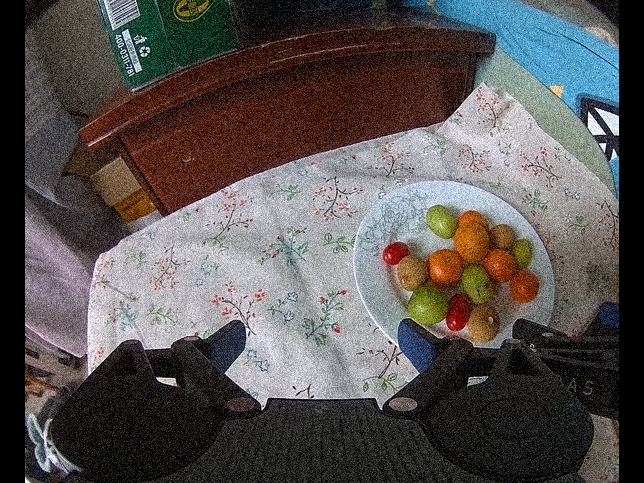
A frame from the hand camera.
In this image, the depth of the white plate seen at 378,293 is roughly 9 inches.
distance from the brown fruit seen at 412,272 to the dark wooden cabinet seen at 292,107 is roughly 8 inches
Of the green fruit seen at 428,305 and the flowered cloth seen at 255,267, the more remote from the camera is the flowered cloth.
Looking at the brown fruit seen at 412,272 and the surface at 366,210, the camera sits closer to the brown fruit seen at 412,272.
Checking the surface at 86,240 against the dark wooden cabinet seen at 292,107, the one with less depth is the dark wooden cabinet seen at 292,107.
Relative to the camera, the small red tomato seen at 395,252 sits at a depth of 9 inches.
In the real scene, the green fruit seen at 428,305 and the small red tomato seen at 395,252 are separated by 2 inches, point to point.
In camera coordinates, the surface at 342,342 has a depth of 9 inches.
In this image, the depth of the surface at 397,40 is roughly 8 inches.
